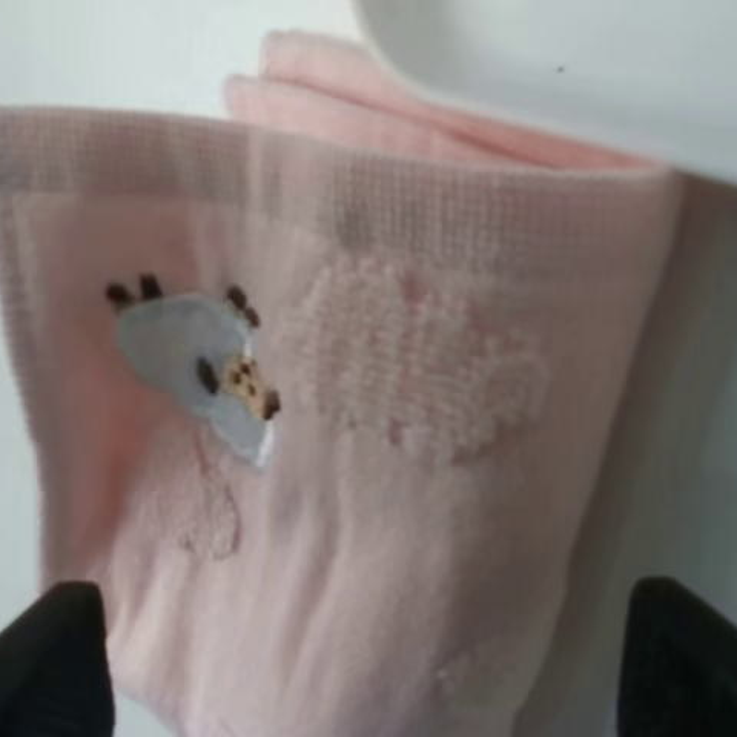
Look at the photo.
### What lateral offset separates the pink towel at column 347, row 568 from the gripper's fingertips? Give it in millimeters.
2 to the left

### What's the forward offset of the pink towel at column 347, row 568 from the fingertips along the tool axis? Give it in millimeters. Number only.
24

